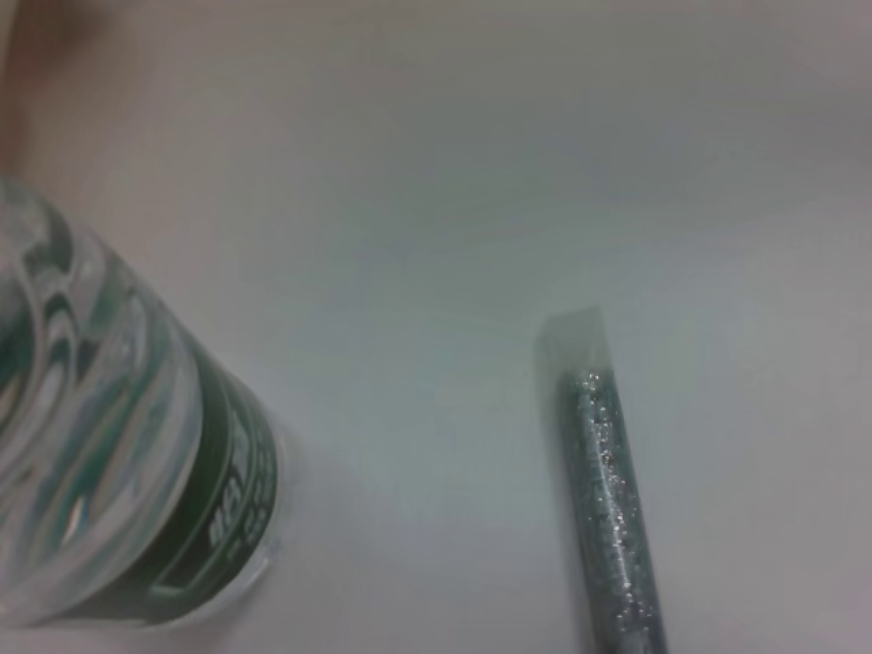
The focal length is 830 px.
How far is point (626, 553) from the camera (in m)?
0.190
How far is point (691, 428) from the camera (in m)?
0.207
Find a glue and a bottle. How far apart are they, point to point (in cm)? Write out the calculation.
Glue: at (606, 504), depth ≈ 19.4 cm
Bottle: at (123, 463), depth ≈ 11.1 cm
Offset in the image plane ≈ 8.5 cm
Depth offset = 19.4 - 11.1 = 8.3 cm
Total distance = √(offset in the image plane² + depth offset²) = √(8.5² + 8.3²) = 11.9 cm
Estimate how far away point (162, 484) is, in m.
0.122
